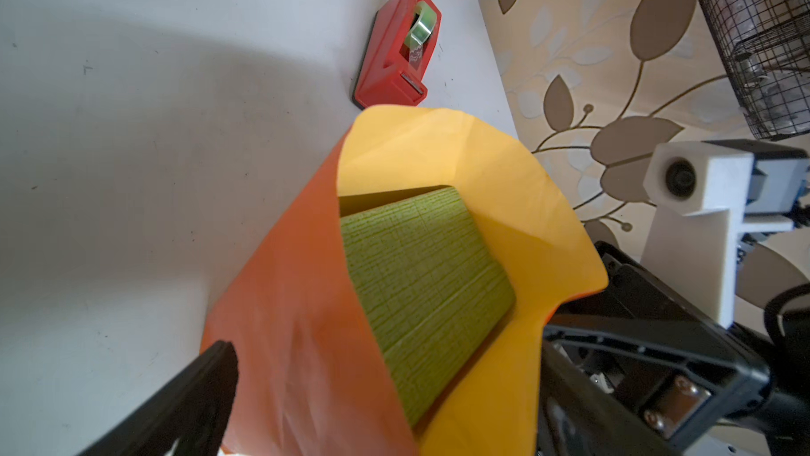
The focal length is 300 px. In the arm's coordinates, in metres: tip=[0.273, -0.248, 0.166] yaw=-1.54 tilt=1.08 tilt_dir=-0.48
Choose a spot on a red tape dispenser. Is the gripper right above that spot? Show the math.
Red tape dispenser: at (403, 40)
Spot straight below the gripper: (223, 345)
Offset right in the picture ≈ 0.107 m
Offset up in the picture ≈ 0.277 m
Picture right, in the arm's axes = (cos(yaw), sin(yaw)) = (cos(-1.54), sin(-1.54)) = (0.031, -1.000)
Picture up, in the arm's axes = (-sin(yaw), cos(yaw)) = (1.000, 0.031)
Move = offset right × picture right + offset up × picture up = 0.107 × (0.031, -1.000) + 0.277 × (1.000, 0.031) = (0.280, -0.098) m
Goal = tip + move = (0.273, -0.248) + (0.280, -0.098) = (0.553, -0.346) m
Distance to move = √(0.280² + (-0.098)²) = 0.297 m
Lined up (within 0.02 m)? 0.297 ≥ 0.02, so no
